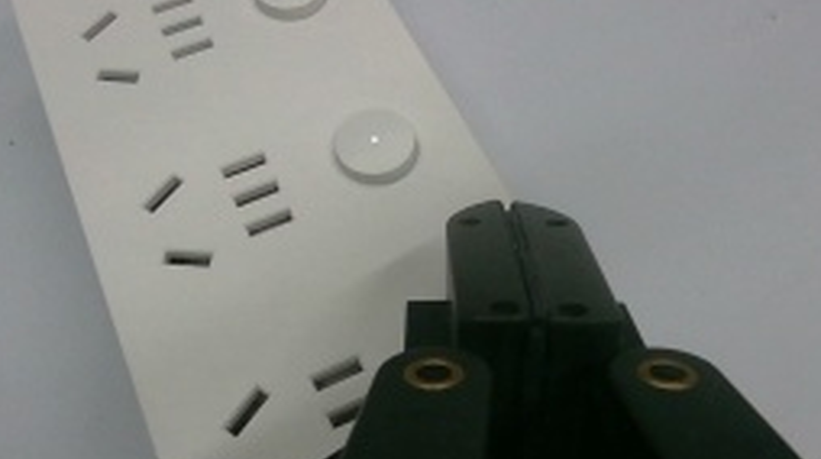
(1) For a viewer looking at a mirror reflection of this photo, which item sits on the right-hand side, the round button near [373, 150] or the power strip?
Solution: the power strip
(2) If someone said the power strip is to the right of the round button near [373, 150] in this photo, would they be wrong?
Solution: yes
